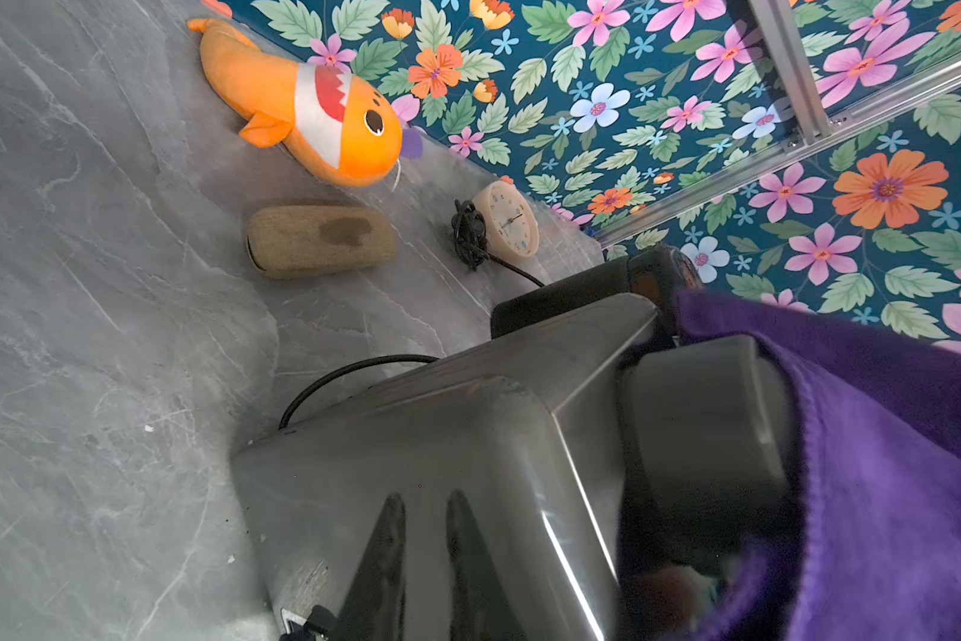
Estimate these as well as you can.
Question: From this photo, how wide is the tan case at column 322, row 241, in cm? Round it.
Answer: Around 7 centimetres, I'd say.

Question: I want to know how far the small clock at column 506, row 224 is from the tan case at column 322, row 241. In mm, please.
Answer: It comes to 324 millimetres.

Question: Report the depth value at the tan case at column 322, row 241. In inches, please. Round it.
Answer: 15 inches, roughly.

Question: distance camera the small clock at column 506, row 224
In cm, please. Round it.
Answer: It's about 62 centimetres away.

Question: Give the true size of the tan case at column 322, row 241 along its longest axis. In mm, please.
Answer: It comes to about 153 millimetres.

